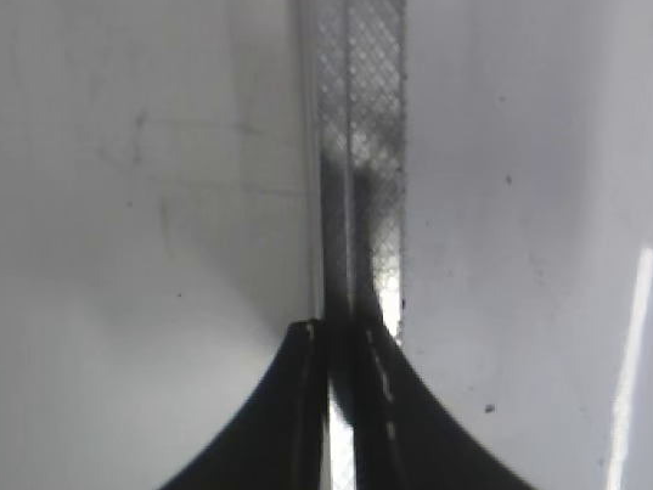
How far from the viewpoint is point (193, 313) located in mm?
125

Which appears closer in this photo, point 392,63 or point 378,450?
point 378,450

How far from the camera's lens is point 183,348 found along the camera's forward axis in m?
0.128

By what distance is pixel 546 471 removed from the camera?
150mm

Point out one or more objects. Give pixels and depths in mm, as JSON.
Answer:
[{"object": "frame strip", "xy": [361, 120], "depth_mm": 108}]

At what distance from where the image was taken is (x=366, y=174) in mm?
111

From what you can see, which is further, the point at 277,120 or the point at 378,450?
the point at 277,120

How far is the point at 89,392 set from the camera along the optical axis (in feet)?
0.419

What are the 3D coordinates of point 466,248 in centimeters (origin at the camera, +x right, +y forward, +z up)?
(2.8, 12.2, -0.1)

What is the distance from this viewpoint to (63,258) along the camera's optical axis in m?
0.117

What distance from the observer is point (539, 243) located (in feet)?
0.420

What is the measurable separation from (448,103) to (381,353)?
0.047m

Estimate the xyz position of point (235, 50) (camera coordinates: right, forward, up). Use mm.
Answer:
(-16, 105, 35)

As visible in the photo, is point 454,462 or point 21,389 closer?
point 454,462

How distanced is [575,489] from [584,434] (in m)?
0.016

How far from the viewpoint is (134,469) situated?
0.446 ft

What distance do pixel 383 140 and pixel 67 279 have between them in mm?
68

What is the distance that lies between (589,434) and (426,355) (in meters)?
0.049
